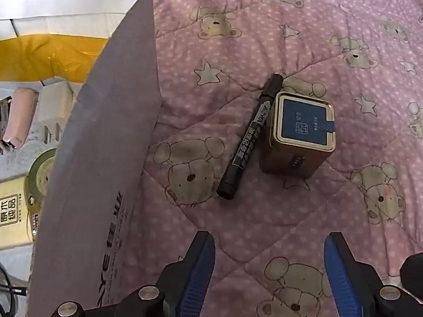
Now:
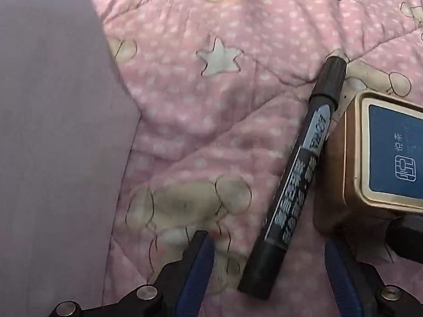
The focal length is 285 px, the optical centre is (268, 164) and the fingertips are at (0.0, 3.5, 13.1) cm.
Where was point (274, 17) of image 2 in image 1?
[241, 50]
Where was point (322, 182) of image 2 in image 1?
[263, 139]
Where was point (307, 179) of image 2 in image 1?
[255, 137]
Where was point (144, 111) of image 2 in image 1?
[164, 101]
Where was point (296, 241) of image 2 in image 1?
[248, 170]
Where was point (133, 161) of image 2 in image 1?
[157, 128]
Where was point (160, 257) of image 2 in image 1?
[174, 176]
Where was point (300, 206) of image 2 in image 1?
[251, 150]
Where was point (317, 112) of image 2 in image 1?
[262, 104]
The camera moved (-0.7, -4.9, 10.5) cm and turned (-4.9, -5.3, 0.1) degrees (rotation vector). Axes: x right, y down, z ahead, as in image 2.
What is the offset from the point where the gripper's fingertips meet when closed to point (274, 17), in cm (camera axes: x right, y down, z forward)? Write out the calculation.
Match in image 1: (241, 50)
Lens distortion: too large to triangulate
Depth by eye ~ 17.0 cm
Right of the camera ~ 0.4 cm
Down from the camera ~ -9.7 cm
Offset = (right, down, depth) - fingertips = (0.4, -9.7, 17.0) - (0.0, 3.5, 13.1) = (0.4, -13.2, 3.9) cm
If I closed now, would that point be between the fingertips? no
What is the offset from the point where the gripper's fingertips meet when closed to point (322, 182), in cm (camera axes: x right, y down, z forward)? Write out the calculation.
Match in image 1: (263, 139)
Lens distortion: small
With the camera's turn undone = (263, 139) rotated by (4.9, 5.3, -0.1) degrees = (289, 114)
Shift in y = 114 - 182 = -68 px
Pixels from centre = 114 - 164 = -50 px
Depth = (focal length * move down - pixels from centre * move ahead) / shift = (285 * (-4.9) - (-50) * 10.5) / (-68) = (-1396.5 - (-525)) / (-68) = -871.5 / (-68) = 12.8 cm
Right of the camera = (x - centre x) * depth / focal length = (322 - 268) * 12.8 / 285 = 2.4 cm
Down from the camera = (y - centre y) * depth / focal length = (182 - 164) * 12.8 / 285 = 0.8 cm
Offset = (right, down, depth) - fingertips = (2.4, 0.8, 12.8) - (0.0, 3.5, 13.1) = (2.4, -2.7, -0.3) cm
If I closed now, would that point be between the fingertips? no
